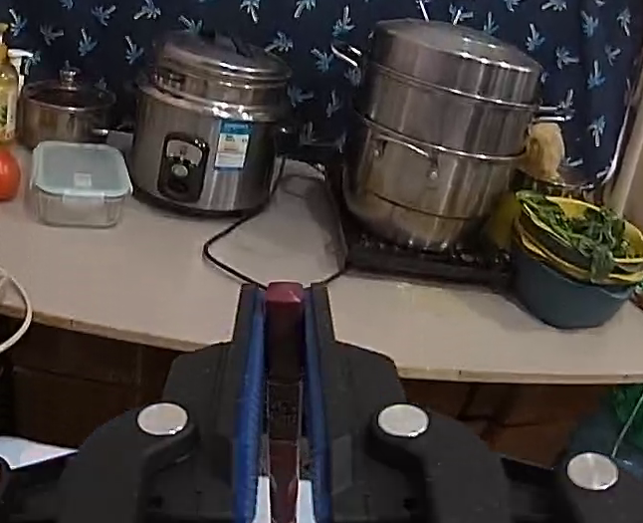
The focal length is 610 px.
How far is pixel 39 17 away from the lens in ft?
3.440

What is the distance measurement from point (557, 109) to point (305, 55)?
52.5cm

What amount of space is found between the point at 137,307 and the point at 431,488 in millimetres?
685

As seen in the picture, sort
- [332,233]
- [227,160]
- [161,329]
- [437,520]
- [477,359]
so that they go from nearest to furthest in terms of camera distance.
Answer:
[437,520]
[161,329]
[477,359]
[227,160]
[332,233]

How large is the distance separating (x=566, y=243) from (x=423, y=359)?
10.61 inches

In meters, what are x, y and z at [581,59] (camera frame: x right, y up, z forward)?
(0.536, 0.387, 1.114)

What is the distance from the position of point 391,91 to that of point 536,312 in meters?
0.406

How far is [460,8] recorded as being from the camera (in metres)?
1.098

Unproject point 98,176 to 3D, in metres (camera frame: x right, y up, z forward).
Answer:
(-0.326, 0.117, 0.847)

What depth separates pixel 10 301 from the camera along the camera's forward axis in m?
0.646

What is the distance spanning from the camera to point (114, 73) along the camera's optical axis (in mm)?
1115

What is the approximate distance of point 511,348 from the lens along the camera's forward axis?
2.700 feet

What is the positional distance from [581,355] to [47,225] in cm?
79.4

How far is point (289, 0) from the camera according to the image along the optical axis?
1.059 meters

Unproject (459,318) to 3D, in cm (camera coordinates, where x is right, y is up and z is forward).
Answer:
(19.8, -8.6, 86.9)

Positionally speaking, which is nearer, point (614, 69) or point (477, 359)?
point (477, 359)

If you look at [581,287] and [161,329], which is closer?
[161,329]

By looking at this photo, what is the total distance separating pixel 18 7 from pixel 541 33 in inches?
42.22

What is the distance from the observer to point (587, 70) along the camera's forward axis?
1.110m

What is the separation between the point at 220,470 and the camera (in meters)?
0.082

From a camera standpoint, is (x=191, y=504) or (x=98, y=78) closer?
(x=191, y=504)

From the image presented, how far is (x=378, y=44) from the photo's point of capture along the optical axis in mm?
863

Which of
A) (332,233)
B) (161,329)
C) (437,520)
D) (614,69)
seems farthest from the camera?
(614,69)
